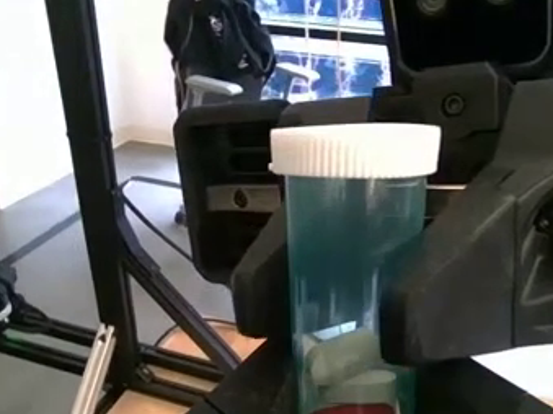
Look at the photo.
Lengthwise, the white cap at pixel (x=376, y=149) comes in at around 2.7 centimeters.
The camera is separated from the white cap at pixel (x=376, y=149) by 7.8 centimeters.
